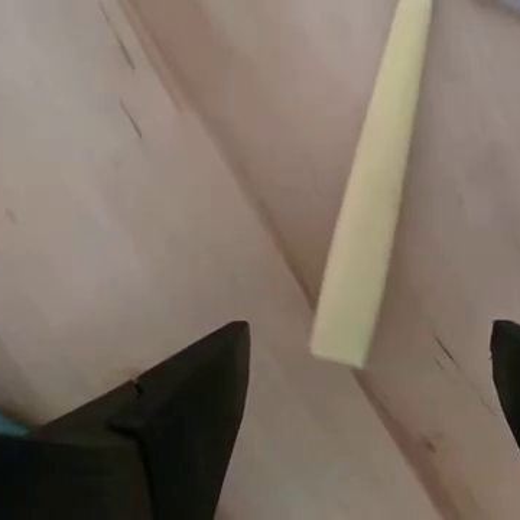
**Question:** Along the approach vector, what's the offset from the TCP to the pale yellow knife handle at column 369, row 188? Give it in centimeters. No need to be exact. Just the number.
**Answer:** 5

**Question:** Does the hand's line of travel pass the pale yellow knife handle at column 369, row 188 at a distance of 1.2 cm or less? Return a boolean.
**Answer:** false

